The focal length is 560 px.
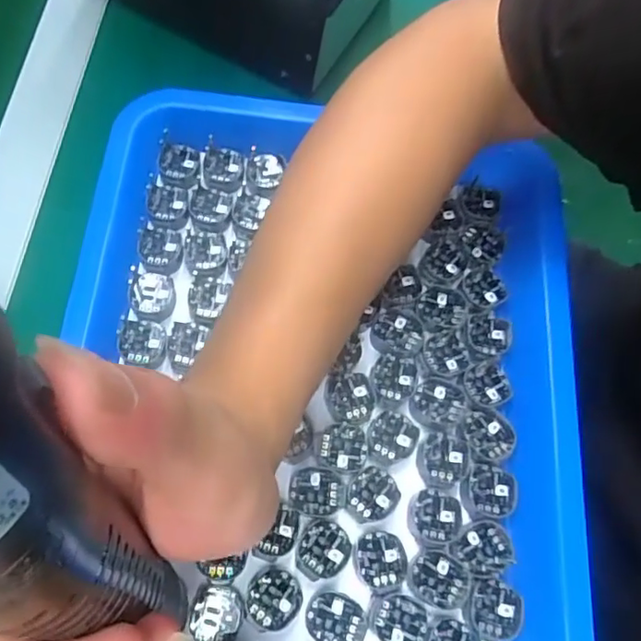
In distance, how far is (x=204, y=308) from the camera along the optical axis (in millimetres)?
310

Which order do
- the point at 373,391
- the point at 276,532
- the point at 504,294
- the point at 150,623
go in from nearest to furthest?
the point at 150,623 → the point at 276,532 → the point at 373,391 → the point at 504,294

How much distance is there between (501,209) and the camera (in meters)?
0.36

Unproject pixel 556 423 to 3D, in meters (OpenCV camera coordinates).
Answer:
(0.126, 0.056, 0.310)

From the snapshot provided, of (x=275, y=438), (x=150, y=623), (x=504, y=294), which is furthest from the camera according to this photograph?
(x=504, y=294)

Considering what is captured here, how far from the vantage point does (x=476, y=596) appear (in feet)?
0.90

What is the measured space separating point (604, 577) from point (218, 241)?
33.6 cm

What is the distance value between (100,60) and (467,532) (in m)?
0.42

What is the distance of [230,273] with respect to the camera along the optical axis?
320 millimetres

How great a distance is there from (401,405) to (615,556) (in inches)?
7.51

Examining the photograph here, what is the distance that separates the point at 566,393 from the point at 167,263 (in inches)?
9.22

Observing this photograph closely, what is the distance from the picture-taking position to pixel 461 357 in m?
0.32

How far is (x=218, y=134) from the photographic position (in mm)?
341

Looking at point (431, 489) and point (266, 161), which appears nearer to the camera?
point (431, 489)

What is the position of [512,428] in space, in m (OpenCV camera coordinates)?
(0.102, 0.058, 0.308)

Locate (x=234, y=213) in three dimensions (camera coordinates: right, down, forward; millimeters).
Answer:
(-51, -64, 333)

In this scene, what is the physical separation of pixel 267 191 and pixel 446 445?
0.18m

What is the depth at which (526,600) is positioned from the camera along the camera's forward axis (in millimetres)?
275

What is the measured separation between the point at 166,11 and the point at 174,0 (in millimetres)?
14

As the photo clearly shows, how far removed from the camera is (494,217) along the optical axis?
35.6 cm

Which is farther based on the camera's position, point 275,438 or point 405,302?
point 405,302

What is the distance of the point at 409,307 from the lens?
327 mm

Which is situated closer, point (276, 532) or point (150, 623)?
point (150, 623)
